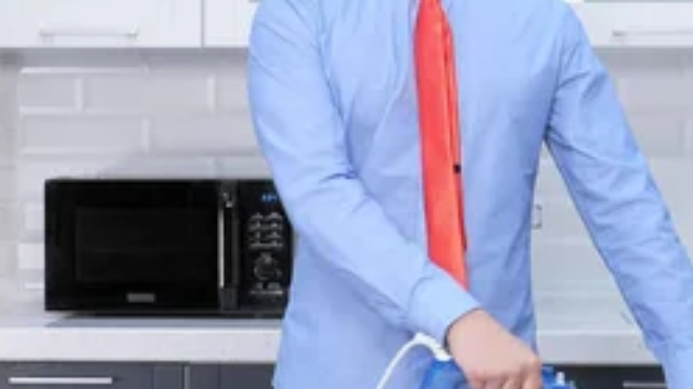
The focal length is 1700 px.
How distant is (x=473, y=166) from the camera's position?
2.10 meters

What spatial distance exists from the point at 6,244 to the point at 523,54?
2.01 metres

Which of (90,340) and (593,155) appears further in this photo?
(90,340)

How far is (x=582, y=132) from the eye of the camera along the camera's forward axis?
7.21 feet

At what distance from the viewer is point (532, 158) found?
216 cm

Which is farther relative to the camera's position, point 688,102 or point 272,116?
point 688,102

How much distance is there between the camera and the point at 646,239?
2.15 metres

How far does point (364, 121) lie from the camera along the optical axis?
82.4 inches

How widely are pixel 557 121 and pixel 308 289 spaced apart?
0.39 metres

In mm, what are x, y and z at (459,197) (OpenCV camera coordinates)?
(137, 3, 2054)

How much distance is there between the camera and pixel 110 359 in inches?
128

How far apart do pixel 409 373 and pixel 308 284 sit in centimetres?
18

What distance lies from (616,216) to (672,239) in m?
0.08

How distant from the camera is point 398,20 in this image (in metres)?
2.10

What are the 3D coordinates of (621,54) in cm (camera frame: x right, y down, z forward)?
(61, -31, 372)

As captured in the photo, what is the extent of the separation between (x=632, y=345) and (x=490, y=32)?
1.17 meters

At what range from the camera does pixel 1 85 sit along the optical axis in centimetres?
385

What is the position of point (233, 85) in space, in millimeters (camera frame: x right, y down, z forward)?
(-252, -244, 3810)

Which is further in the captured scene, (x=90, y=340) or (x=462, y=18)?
(x=90, y=340)

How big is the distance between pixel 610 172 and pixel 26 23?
165 cm

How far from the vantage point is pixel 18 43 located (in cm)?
347
